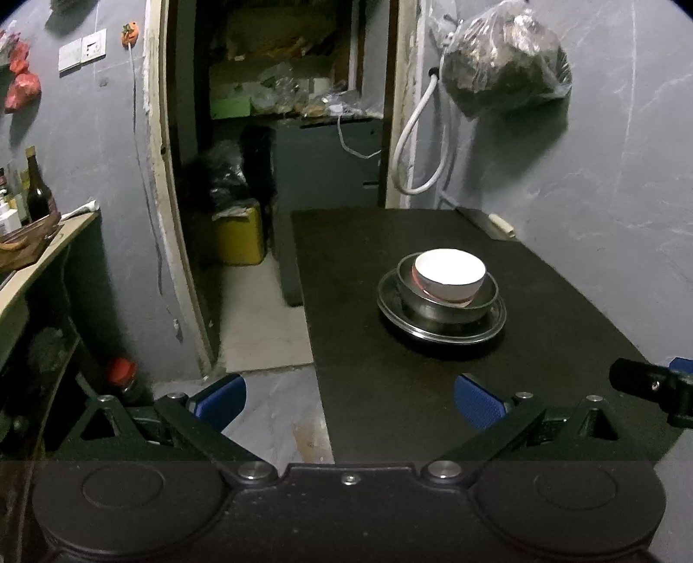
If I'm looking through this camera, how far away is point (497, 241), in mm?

640 mm

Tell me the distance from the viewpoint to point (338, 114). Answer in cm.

120.5 cm

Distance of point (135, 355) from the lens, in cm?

100.6 cm

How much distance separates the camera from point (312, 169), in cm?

120.1 cm

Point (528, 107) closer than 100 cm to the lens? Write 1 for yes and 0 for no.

1

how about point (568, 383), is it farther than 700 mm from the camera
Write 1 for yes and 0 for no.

0

